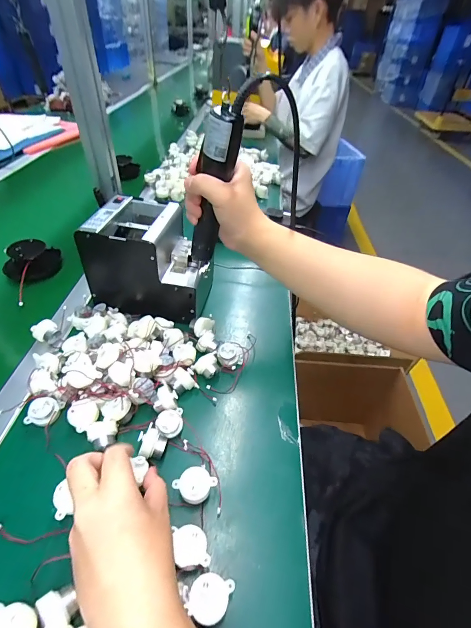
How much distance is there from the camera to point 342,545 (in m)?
0.391

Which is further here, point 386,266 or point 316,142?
point 316,142

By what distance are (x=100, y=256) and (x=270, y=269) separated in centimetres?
25.0

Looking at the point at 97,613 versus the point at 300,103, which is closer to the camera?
the point at 97,613

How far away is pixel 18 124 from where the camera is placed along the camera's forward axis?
1.130 metres

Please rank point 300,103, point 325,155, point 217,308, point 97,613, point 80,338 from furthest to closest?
point 325,155, point 300,103, point 217,308, point 80,338, point 97,613

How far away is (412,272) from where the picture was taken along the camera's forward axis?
1.348ft

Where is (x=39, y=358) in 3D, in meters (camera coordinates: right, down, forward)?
(-0.254, 0.057, 0.421)

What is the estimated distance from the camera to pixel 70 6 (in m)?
0.455

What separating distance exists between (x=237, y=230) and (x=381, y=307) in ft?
0.671

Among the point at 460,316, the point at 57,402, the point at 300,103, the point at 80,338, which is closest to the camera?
the point at 460,316

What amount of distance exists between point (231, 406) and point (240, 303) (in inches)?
8.13

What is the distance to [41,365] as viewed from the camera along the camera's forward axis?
41.5 cm

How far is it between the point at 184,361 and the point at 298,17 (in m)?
1.169

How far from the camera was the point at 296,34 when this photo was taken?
1.095 metres

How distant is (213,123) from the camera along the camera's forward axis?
0.339 meters

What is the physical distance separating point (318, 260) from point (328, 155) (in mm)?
1032

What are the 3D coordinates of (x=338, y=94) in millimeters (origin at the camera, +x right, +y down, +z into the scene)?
(350, -745, 1104)

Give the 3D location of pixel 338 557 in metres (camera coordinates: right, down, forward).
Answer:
(0.122, 0.287, 0.383)

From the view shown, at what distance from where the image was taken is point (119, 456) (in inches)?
11.20

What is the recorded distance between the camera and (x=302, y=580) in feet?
1.010

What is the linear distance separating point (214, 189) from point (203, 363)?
22.2cm

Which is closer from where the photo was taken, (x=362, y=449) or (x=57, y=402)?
(x=57, y=402)
